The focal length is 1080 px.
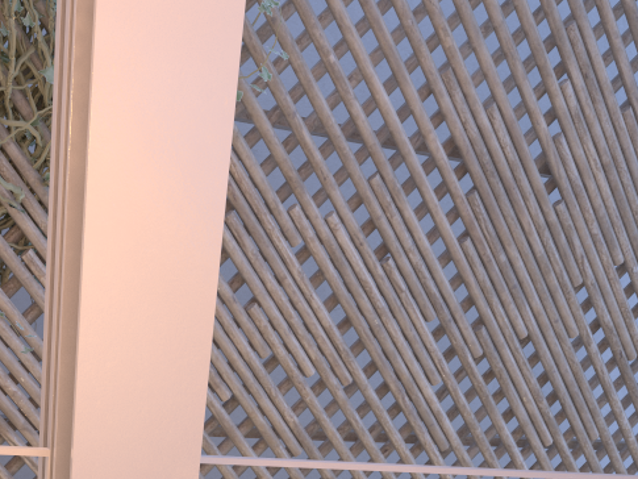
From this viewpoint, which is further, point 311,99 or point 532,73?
point 532,73

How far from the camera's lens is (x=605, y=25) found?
3.67 m

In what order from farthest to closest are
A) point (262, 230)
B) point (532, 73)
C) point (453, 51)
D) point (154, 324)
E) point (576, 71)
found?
point (532, 73) → point (576, 71) → point (453, 51) → point (262, 230) → point (154, 324)

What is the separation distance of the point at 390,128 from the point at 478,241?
423mm

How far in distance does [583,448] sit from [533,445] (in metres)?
0.22

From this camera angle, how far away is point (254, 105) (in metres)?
3.08

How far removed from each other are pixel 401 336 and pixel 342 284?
0.83ft

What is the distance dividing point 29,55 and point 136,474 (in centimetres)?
172

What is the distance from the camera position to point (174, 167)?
1.23m

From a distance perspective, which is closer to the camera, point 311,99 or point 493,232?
point 311,99

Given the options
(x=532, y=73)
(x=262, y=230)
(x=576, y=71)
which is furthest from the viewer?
(x=532, y=73)

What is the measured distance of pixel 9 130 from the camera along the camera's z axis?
2.78m

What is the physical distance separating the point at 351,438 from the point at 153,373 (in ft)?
7.37

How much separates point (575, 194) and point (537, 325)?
1.20 feet

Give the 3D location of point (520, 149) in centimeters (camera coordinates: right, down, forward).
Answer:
(55, -21, 354)

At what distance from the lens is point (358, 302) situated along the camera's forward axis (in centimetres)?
327

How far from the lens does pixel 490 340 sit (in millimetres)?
3527

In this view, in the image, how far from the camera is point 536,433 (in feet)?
12.0

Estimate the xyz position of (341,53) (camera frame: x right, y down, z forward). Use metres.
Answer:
(0.05, -0.43, 3.28)

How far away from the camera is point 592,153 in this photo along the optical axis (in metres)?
3.67

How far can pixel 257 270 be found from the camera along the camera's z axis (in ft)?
10.2

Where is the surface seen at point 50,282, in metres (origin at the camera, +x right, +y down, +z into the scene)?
(-0.30, 0.04, 1.31)

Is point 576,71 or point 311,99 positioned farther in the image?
point 576,71
